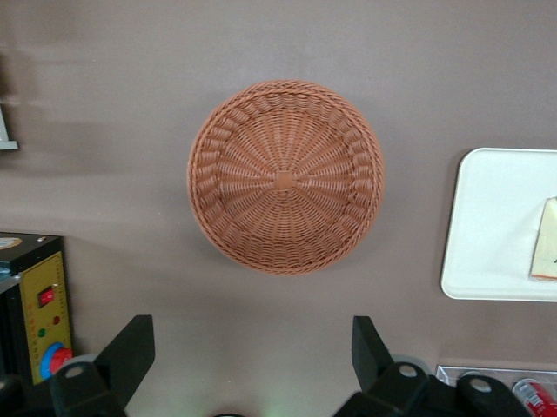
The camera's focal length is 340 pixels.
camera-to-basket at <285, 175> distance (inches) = 21.2
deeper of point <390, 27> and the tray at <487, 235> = tray at <487, 235>
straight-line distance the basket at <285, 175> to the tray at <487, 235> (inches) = 14.3
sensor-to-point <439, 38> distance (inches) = 19.8
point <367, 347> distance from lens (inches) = 4.7
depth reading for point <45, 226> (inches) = 22.9
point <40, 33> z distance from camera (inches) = 20.0
